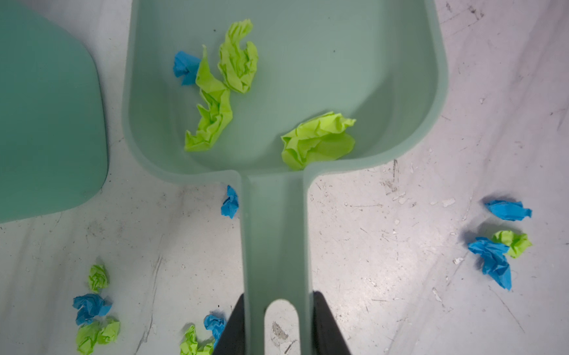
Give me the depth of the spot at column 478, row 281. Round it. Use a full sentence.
The camera's distance to the spot at column 478, row 281 comes out to 19 cm.

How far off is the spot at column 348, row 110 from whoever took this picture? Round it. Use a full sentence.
In this image, the depth of the spot at column 348, row 110 is roughly 12 cm.

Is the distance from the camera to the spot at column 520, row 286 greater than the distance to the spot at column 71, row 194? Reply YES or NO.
NO

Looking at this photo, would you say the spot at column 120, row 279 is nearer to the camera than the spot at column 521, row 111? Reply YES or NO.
NO

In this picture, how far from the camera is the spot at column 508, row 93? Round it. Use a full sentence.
The spot at column 508, row 93 lies at roughly 18 cm from the camera.

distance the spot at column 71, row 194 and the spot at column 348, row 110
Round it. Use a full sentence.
The direct distance between the spot at column 71, row 194 and the spot at column 348, row 110 works out to 26 cm.

